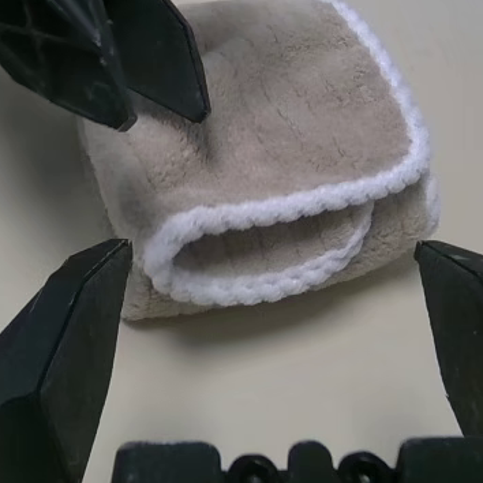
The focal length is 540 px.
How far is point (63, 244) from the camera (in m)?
0.20
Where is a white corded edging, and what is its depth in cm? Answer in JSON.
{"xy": [193, 287], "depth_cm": 16.8}
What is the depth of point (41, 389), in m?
0.08
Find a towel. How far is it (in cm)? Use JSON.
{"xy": [197, 195], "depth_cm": 16.9}
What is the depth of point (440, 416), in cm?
19.2
